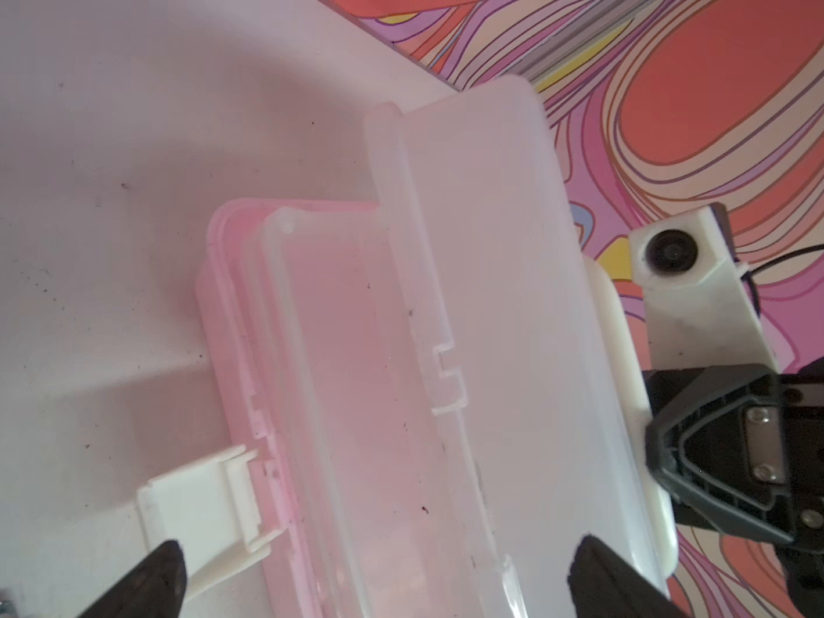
Compared with the latch, the jaws are further to the right in the image.
In image coordinates, the gripper lies on the following side of the translucent lid: left.
The translucent lid is the target; the vertical direction the latch needs to travel in the image is up.
